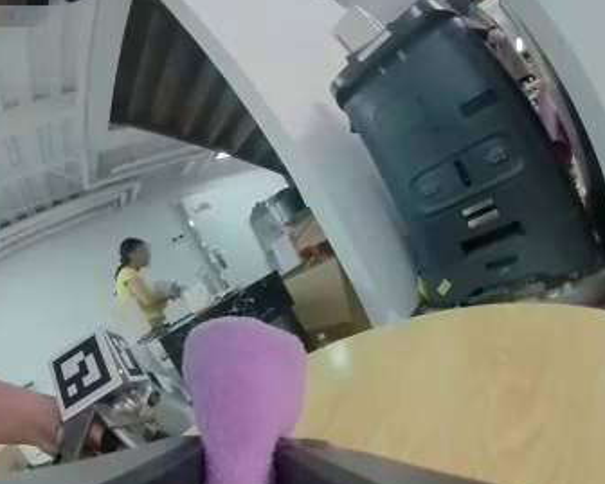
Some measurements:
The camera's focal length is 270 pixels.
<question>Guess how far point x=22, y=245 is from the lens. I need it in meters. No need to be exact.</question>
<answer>Looks like 2.1 metres.</answer>
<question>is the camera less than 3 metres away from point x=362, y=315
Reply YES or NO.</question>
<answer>YES</answer>
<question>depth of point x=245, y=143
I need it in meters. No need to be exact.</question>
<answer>Somewhere near 2.7 metres.</answer>
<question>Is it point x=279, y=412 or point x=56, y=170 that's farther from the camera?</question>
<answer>Farther: point x=56, y=170</answer>
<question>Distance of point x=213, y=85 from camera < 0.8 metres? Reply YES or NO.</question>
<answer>NO</answer>
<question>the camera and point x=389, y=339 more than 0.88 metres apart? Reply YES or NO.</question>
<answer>NO</answer>
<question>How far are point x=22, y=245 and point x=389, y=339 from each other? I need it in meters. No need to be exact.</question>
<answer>Estimated: 3.7 metres.</answer>
